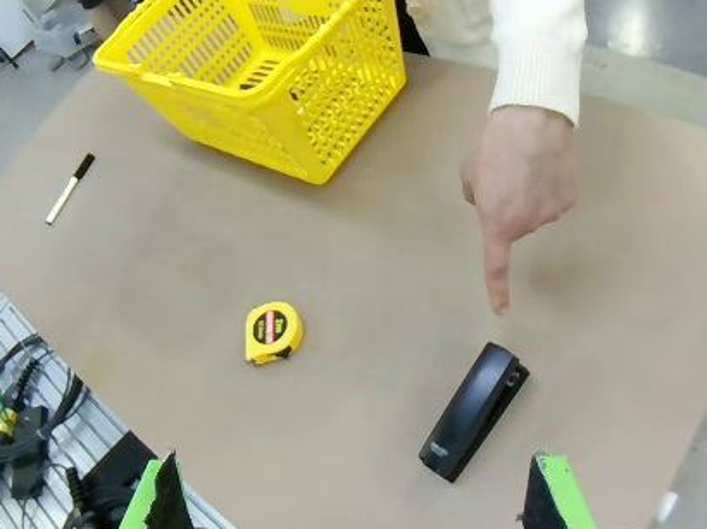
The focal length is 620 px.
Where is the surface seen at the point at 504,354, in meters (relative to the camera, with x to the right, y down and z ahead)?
(0.122, 0.072, 0.492)

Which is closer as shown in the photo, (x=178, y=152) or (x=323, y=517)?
(x=323, y=517)

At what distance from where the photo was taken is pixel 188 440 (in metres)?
0.614

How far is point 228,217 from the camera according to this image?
0.767 metres

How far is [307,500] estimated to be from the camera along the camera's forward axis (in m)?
0.537

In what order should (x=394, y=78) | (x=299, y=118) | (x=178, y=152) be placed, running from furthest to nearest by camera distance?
(x=178, y=152)
(x=394, y=78)
(x=299, y=118)

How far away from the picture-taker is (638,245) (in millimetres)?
557

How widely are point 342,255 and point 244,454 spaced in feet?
0.763

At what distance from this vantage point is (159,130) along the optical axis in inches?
36.61

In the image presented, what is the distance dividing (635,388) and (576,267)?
133 millimetres

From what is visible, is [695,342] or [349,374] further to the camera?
[349,374]

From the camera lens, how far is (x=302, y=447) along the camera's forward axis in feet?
1.866

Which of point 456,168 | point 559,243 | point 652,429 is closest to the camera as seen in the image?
point 652,429

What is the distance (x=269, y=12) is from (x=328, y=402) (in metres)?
0.564

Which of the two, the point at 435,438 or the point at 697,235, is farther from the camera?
the point at 697,235

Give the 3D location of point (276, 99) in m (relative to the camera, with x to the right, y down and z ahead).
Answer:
(-0.073, -0.158, 0.581)

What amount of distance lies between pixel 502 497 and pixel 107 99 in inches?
37.13

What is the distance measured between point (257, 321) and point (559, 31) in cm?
40.2

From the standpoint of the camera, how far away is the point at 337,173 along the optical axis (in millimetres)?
740

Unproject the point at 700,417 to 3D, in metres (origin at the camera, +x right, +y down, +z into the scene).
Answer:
(0.289, 0.126, 0.455)

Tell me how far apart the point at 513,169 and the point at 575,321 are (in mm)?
174

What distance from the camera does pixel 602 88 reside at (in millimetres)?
1873

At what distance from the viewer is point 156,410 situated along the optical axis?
648 millimetres
